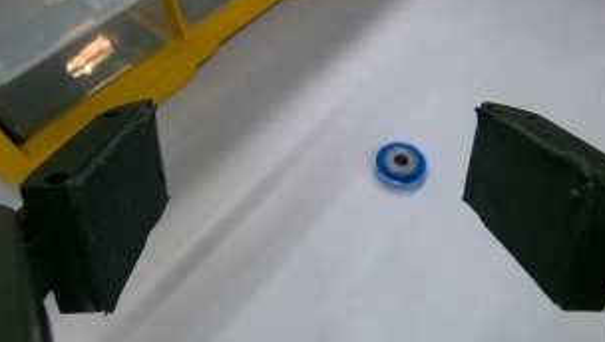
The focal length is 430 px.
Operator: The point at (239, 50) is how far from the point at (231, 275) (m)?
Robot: 0.169
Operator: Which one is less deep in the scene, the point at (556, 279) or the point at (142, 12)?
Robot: point at (556, 279)
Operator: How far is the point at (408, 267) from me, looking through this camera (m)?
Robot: 0.215
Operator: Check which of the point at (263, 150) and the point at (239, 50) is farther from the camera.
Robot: point at (239, 50)
